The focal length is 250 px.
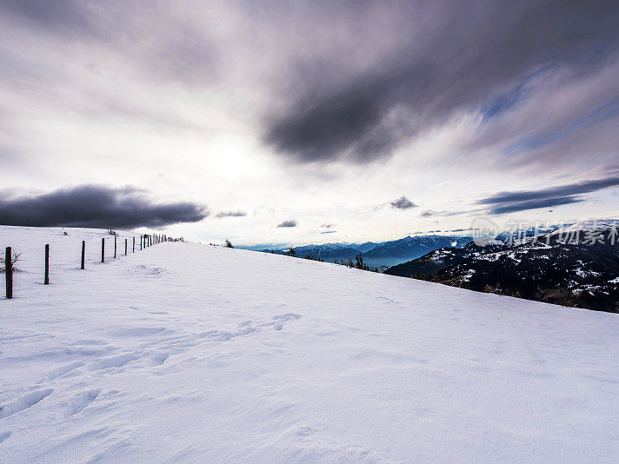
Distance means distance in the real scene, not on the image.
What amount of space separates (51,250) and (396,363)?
22.4 metres

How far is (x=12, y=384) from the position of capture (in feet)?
11.6

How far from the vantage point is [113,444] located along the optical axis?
8.42ft

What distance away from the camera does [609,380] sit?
4309 millimetres

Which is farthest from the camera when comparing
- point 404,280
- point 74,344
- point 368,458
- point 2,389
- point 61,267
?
point 404,280

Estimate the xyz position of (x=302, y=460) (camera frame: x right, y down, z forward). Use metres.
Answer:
(-0.05, 2.16, 2.36)

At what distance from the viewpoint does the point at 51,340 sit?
476cm

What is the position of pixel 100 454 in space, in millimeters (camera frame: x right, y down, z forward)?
(-1999, 2143, 2472)

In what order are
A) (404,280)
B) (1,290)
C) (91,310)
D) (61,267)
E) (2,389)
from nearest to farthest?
(2,389) < (91,310) < (1,290) < (61,267) < (404,280)

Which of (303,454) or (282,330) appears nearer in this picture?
(303,454)

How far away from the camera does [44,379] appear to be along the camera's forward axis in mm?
3732

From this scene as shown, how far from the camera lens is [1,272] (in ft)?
32.0

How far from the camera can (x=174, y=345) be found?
504 centimetres

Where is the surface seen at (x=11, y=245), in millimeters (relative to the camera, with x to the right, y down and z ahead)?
(-18807, 921, 16562)

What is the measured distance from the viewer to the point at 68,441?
2.64 meters

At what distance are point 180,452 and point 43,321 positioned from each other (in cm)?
538

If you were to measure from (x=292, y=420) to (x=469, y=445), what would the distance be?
191 centimetres

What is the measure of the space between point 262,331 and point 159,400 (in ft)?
9.24

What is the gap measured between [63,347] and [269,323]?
153 inches

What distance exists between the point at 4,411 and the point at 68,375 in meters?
0.78

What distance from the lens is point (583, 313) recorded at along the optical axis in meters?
10.00

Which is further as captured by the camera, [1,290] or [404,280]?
[404,280]

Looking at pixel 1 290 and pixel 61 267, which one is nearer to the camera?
pixel 1 290
